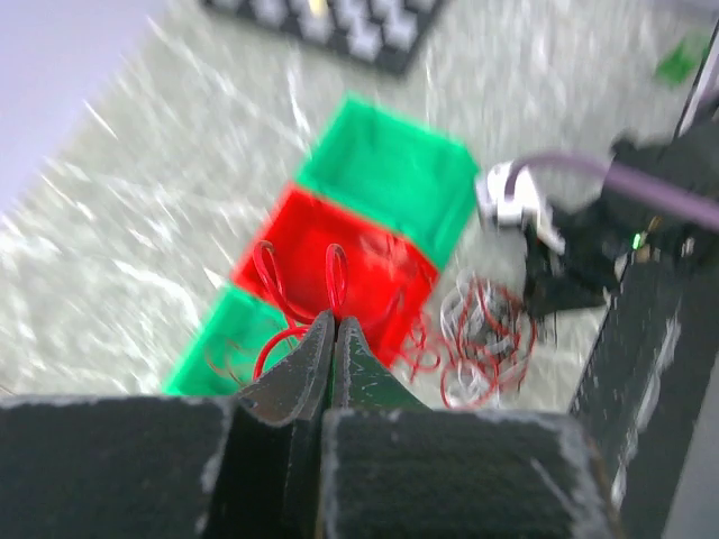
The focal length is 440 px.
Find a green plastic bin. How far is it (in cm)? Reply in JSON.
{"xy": [400, 174], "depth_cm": 53.9}
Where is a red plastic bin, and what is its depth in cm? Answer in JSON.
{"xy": [385, 264], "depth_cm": 50.6}
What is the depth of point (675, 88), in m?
0.56
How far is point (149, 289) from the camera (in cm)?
51.9
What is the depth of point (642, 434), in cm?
45.0
